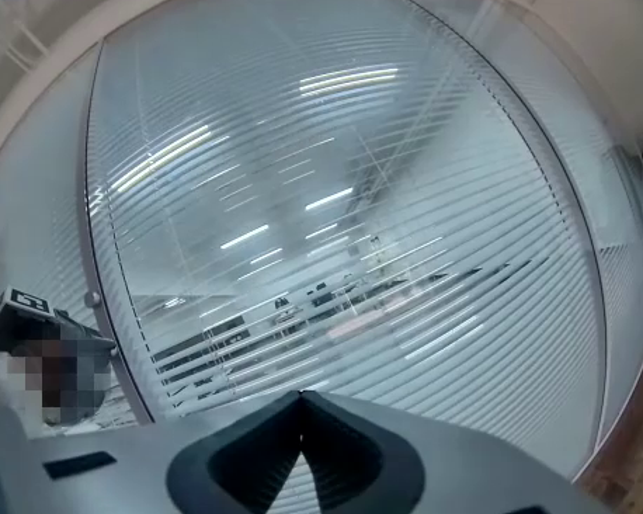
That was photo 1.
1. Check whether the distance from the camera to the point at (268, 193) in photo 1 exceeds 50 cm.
no
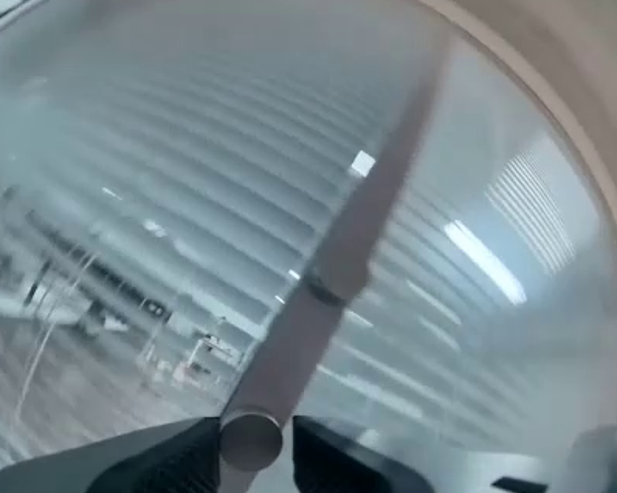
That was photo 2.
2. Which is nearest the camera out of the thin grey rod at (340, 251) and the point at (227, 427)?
Pretty sure it's the point at (227, 427).
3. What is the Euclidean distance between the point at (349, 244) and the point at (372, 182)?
Estimated: 5.8 cm.
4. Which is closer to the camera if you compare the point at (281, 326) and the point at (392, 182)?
The point at (281, 326).
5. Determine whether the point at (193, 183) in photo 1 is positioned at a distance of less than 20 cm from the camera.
no
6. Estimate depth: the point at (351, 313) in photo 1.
30.4 cm.
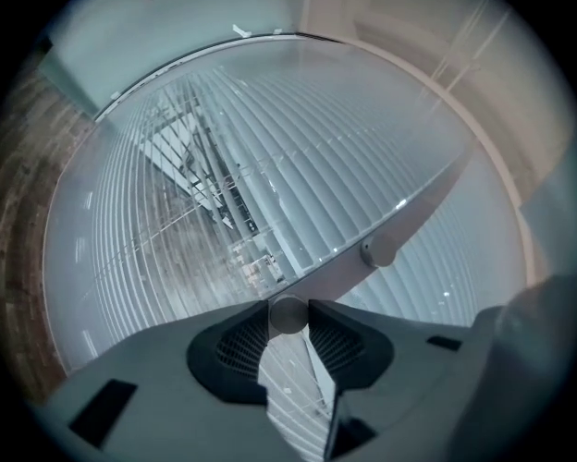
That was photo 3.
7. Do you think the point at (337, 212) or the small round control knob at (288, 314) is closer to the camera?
The small round control knob at (288, 314) is nearer.
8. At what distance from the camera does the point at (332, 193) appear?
Depth: 17.3 cm.
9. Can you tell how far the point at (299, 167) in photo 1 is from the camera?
Estimated at 34.1 cm.
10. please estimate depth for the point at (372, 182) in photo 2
Looks like 17.7 cm.
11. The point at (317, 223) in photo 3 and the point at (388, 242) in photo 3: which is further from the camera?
I'd go with the point at (317, 223) in photo 3.
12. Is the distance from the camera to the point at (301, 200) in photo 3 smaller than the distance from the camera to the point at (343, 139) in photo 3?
yes
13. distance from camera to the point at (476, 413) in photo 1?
Somewhere near 28.1 cm.
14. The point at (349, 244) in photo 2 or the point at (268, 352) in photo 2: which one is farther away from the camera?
I think the point at (349, 244) in photo 2.
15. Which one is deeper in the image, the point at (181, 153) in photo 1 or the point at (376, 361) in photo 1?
That's the point at (181, 153) in photo 1.
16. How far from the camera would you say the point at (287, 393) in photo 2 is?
Roughly 10.6 cm.
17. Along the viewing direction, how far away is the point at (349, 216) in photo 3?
About 16.5 cm.
